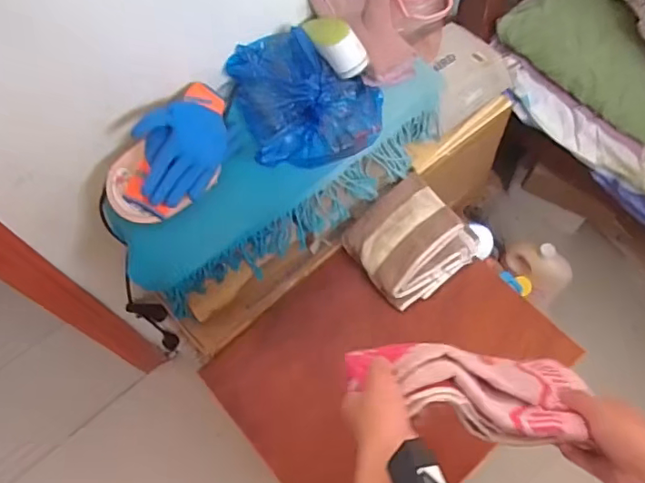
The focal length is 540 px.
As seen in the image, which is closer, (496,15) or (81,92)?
(81,92)

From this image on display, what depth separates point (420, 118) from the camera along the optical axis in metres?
0.95

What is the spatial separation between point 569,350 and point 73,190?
0.82 m

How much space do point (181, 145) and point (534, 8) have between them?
2.398ft

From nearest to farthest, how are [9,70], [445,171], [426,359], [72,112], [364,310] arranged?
[426,359], [9,70], [72,112], [364,310], [445,171]

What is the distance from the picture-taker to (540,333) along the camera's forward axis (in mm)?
881

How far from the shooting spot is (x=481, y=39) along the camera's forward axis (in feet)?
3.41

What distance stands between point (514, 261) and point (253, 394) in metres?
0.68

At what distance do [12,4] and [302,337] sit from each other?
0.62m

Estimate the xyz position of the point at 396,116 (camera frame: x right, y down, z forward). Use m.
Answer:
(0.124, -0.209, 0.910)

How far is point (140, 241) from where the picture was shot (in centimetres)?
75.1

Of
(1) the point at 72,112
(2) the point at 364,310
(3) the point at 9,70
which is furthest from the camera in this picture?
(2) the point at 364,310

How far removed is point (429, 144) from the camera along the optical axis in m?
1.00

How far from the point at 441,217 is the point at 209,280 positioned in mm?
406

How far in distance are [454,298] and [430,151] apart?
27.9 centimetres

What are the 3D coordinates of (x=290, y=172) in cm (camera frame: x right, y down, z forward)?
(-5.0, -10.7, 84.8)

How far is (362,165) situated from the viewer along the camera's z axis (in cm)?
91.3

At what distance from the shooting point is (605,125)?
100.3 cm

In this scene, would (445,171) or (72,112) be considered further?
(445,171)

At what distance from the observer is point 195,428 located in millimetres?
1476

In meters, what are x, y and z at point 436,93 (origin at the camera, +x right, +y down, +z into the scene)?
(0.197, -0.257, 0.941)

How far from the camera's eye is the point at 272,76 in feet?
2.69

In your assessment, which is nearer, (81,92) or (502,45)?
(81,92)
